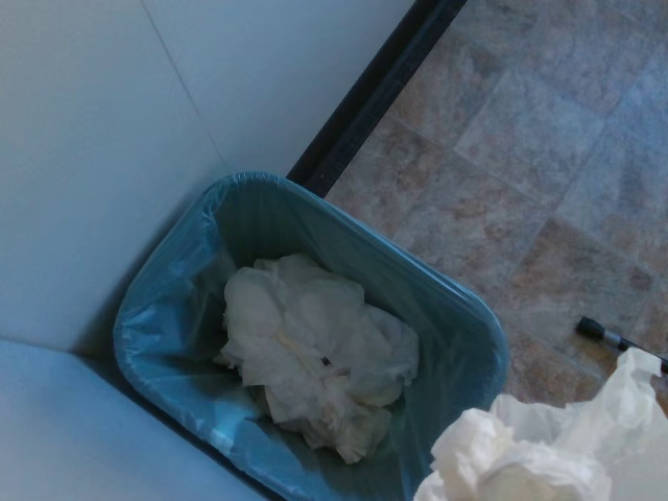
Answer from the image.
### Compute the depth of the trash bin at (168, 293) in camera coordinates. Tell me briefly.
The depth of the trash bin at (168, 293) is 26.5 inches.

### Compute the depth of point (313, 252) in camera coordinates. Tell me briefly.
The depth of point (313, 252) is 31.3 inches.

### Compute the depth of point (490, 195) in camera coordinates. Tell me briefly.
The depth of point (490, 195) is 41.6 inches.

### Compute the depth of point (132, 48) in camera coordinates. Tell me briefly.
The depth of point (132, 48) is 17.7 inches.

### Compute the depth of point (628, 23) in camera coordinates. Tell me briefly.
The depth of point (628, 23) is 44.9 inches.

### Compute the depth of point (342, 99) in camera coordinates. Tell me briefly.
The depth of point (342, 99) is 40.2 inches.

